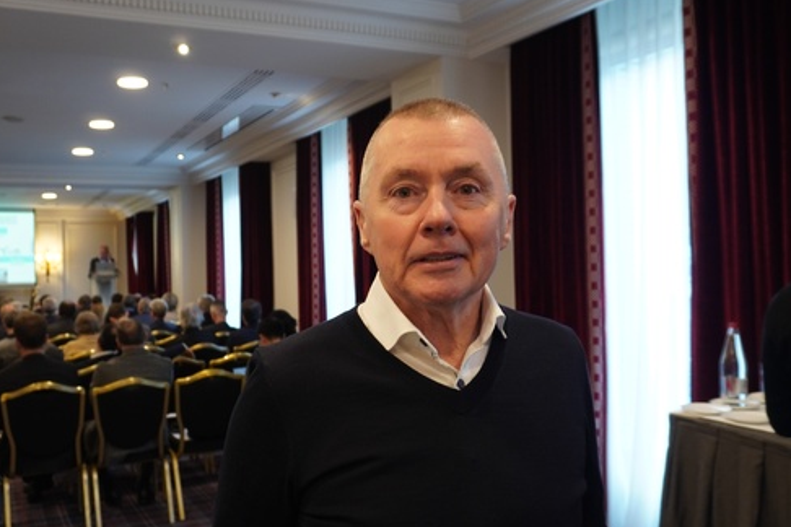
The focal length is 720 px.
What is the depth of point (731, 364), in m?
3.05
